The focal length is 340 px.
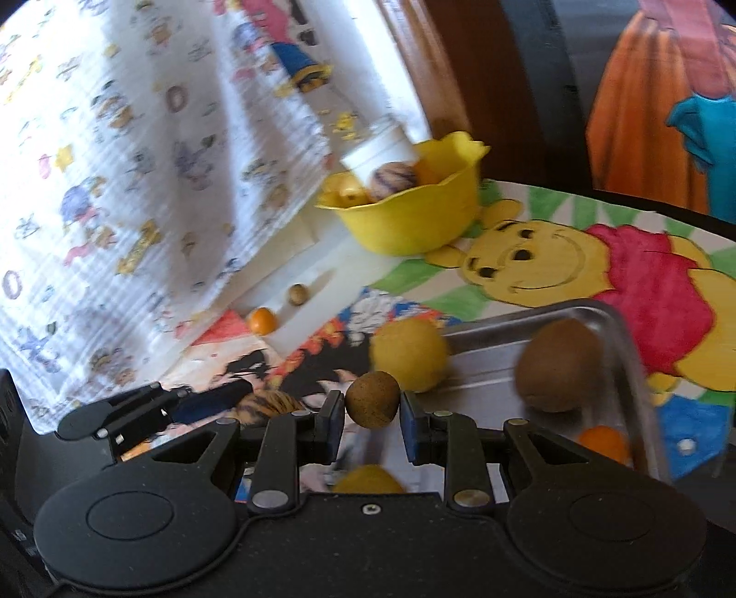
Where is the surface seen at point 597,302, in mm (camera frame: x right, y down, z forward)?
(172, -11, 222)

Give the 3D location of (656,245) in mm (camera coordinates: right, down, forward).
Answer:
(294, -74, 259)

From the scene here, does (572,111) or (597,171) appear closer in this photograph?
(572,111)

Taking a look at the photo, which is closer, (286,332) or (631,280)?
(631,280)

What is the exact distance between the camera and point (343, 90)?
429 millimetres

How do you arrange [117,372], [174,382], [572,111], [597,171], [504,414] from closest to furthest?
1. [504,414]
2. [117,372]
3. [174,382]
4. [572,111]
5. [597,171]

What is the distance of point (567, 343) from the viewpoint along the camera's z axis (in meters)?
0.178

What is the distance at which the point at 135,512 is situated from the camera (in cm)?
4.3

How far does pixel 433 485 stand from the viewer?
20.1cm

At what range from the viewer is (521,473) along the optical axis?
0.065 meters

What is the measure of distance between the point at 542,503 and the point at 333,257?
463 mm

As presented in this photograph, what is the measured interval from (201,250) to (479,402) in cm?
35.6

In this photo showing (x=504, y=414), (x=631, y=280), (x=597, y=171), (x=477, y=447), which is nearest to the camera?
(x=477, y=447)

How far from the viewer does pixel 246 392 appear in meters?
0.222

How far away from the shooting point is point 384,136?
0.330 metres

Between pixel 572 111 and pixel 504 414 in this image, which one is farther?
pixel 572 111

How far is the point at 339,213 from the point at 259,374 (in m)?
0.199

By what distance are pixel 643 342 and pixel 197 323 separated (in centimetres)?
48.5

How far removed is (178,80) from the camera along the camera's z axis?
11.47 inches

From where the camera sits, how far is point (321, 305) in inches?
16.21

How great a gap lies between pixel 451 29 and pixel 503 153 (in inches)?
8.83

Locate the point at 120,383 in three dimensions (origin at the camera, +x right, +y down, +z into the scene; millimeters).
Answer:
(-318, 84, 343)

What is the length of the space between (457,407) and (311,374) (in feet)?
0.495
